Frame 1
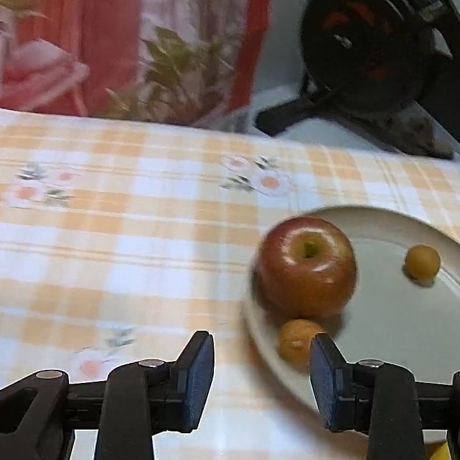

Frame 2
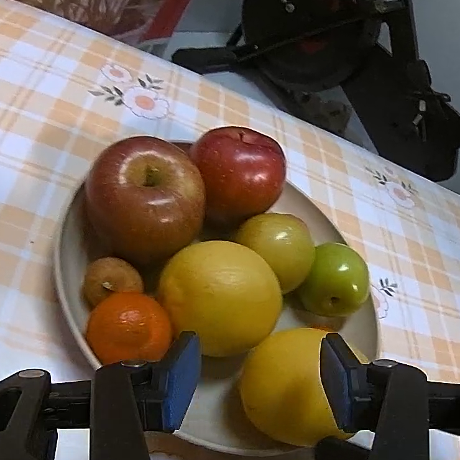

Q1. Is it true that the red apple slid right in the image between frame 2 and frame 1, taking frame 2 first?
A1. Yes

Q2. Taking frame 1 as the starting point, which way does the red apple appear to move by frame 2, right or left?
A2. Left

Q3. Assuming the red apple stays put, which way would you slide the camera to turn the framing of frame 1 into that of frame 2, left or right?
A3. Right

